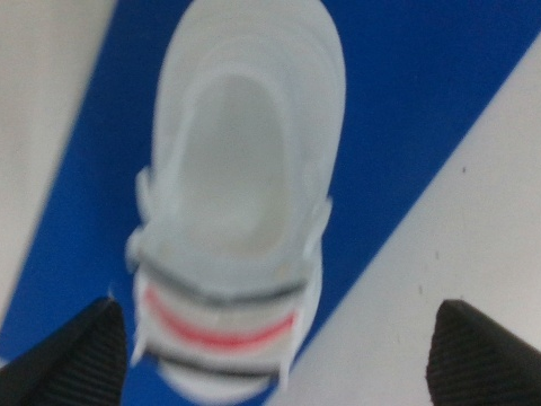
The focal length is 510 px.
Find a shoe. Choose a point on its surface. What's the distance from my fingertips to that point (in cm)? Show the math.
Where the fingertips would meet: at (276, 337), depth ≈ 11.9 cm
Shoe: at (223, 247), depth ≈ 16.1 cm
Forward = object depth − fingertip depth = 16.1 − 11.9 = 4.2 cm
Right of the fingertips ≈ -1.4 cm
Down from the fingertips ≈ -1.7 cm
Distance = √(forward² + right² + down²) = √(4.2² + (-1.4)² + (-1.7)²) = 4.7 cm
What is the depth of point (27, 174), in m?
0.162
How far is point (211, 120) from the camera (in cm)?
15.0
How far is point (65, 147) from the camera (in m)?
0.159
